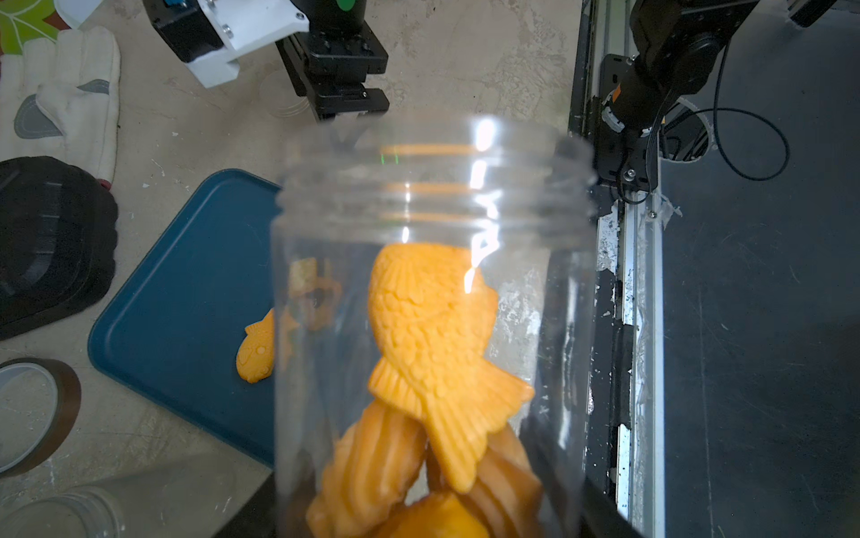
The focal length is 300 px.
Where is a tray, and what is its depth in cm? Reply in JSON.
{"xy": [178, 279], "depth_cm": 30.9}
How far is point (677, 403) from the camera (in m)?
0.281
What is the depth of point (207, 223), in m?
0.330
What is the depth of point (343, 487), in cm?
5.1
